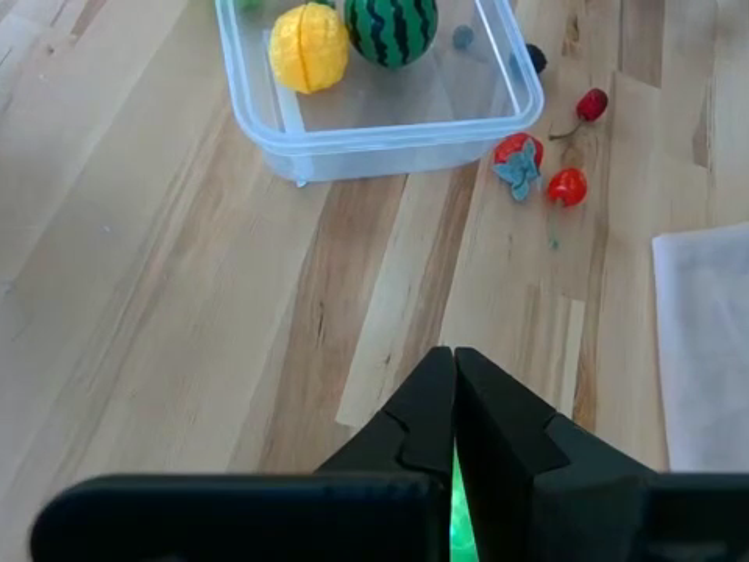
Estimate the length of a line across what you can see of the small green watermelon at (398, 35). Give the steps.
Actual span: about 5.1 cm
Edges: (351, 35), (434, 35)
Span in pixels = 434 - 351 = 83 px
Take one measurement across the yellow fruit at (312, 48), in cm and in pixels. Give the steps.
Actual span: about 4.7 cm
Edges: (269, 48), (347, 48)
Span in pixels = 347 - 269 = 78 px
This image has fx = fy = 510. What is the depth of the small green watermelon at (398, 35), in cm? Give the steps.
Distance from the camera = focal length * actual span / span in pixels = 510 * 5.1 / 83 = 31.3 cm
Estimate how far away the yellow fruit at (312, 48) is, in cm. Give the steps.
Distance from the camera = focal length * actual span / span in pixels = 510 * 4.7 / 78 = 30.7 cm
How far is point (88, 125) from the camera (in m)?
0.288
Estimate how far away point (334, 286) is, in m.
0.287
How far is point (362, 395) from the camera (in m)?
0.269
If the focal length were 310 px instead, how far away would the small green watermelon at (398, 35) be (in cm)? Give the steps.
Distance from the camera = focal length * actual span / span in pixels = 310 * 5.1 / 83 = 19.0 cm
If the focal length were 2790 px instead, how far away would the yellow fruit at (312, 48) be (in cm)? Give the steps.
Distance from the camera = focal length * actual span / span in pixels = 2790 * 4.7 / 78 = 168.1 cm
